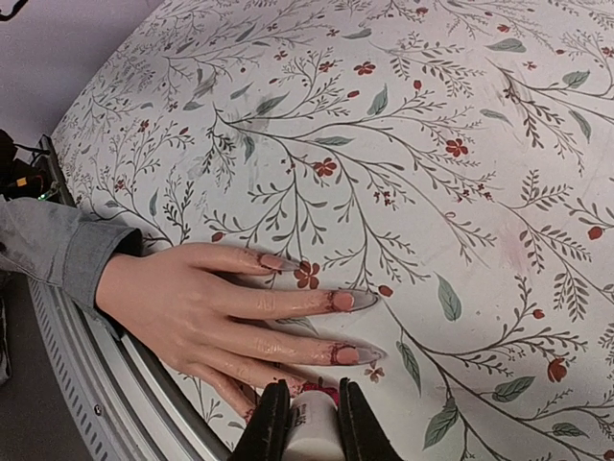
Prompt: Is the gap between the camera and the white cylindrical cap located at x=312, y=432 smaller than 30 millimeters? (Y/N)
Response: N

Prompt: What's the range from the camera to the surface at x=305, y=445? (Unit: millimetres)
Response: 62 millimeters

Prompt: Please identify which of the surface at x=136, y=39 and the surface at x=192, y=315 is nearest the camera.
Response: the surface at x=192, y=315

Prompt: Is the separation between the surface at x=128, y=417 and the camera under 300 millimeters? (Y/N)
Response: Y

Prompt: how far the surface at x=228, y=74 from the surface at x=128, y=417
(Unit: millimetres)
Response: 332 millimeters

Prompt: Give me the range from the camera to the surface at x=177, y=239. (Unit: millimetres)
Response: 246 millimeters

